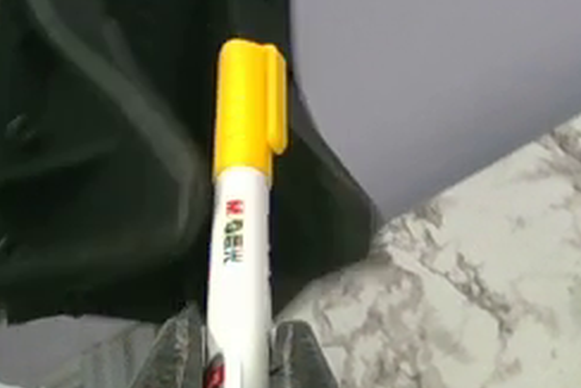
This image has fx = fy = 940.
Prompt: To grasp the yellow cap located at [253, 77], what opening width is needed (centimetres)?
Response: 1.3 cm.

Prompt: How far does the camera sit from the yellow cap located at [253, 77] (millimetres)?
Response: 183 mm.

